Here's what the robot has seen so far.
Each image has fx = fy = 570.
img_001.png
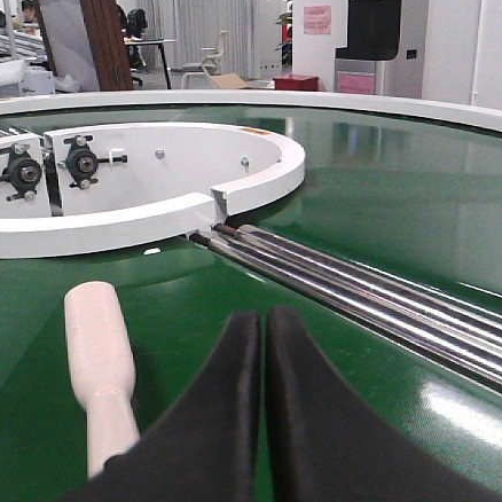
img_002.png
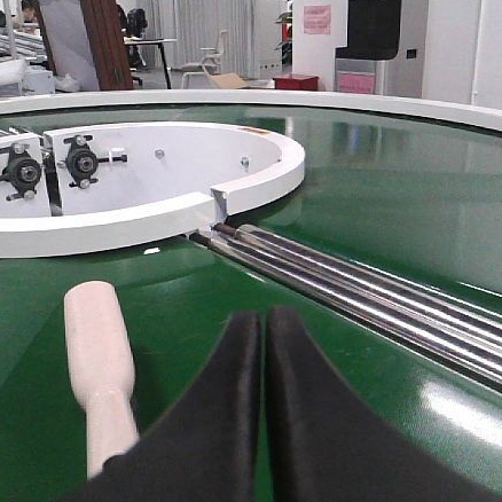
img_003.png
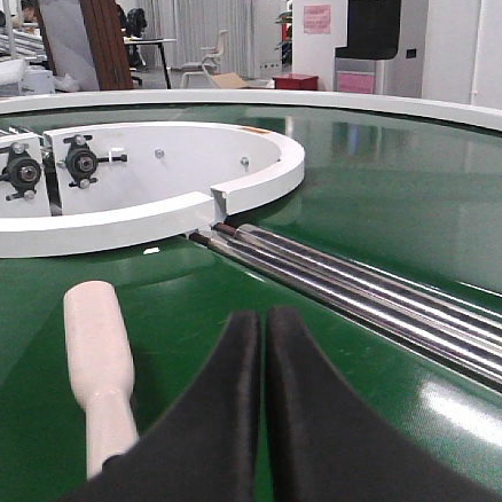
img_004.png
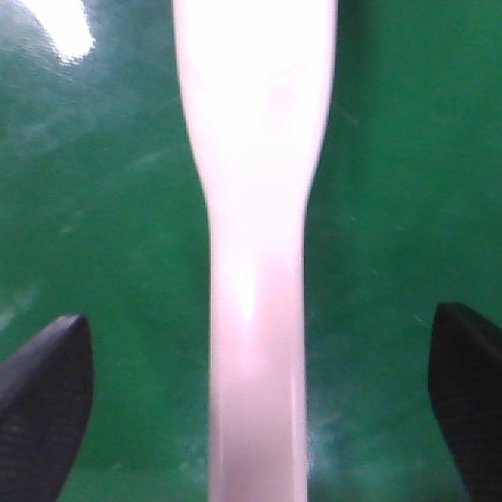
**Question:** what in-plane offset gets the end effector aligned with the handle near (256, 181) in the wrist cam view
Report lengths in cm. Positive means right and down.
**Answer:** 0.0, -2.7

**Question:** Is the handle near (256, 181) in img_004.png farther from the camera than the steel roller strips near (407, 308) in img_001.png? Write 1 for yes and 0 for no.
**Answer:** 0

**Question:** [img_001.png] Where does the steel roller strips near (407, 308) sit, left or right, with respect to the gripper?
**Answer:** right

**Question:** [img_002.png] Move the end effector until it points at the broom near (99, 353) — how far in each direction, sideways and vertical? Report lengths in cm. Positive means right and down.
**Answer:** -9.8, 14.2

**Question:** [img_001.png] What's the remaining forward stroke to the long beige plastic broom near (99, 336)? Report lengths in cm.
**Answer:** 21.6

